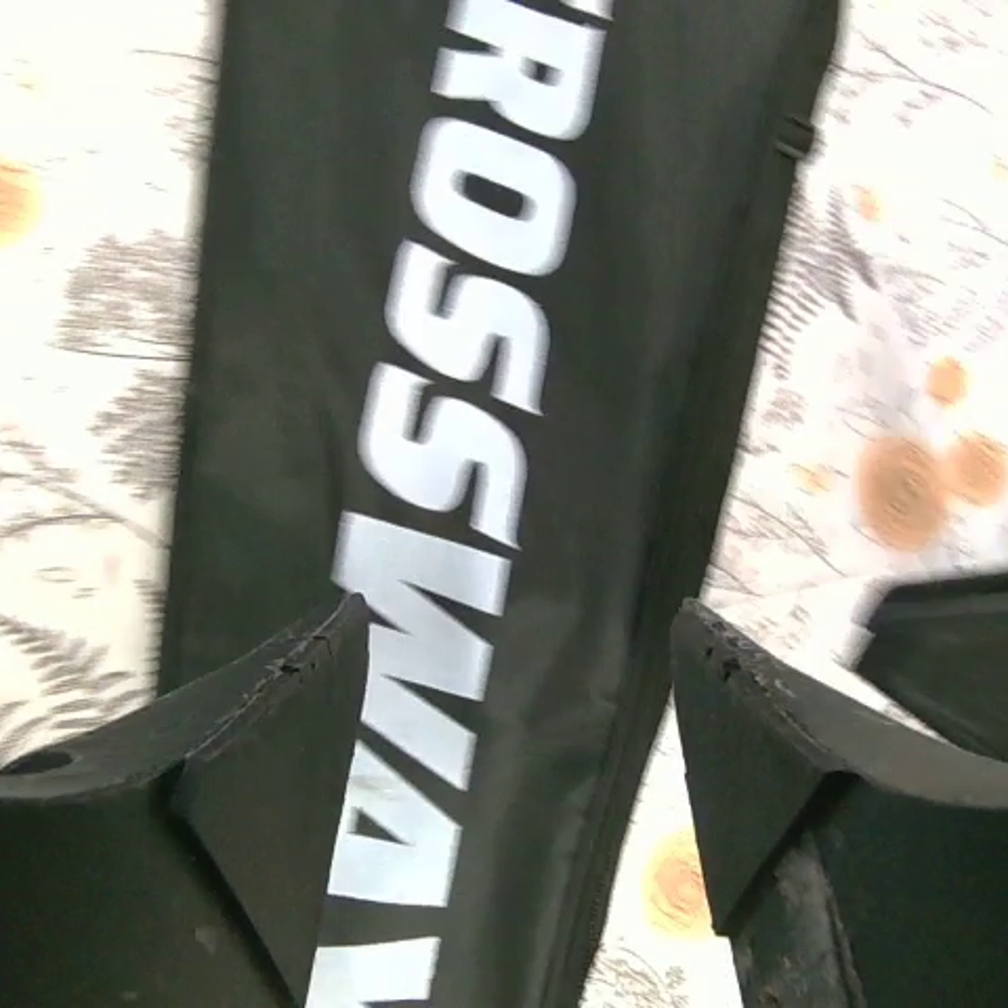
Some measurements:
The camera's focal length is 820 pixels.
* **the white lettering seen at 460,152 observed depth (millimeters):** 272
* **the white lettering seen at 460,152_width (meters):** 0.05
